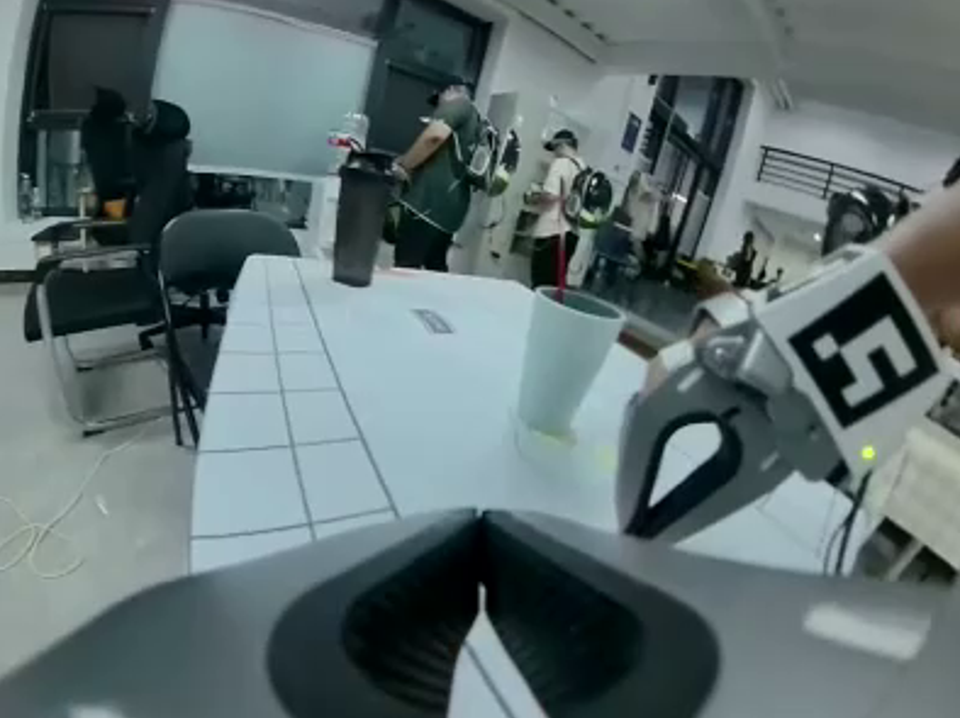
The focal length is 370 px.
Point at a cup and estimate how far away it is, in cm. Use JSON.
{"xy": [568, 361], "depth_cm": 31.4}
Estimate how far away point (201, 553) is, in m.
0.155
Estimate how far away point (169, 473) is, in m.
1.011
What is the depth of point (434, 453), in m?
0.289
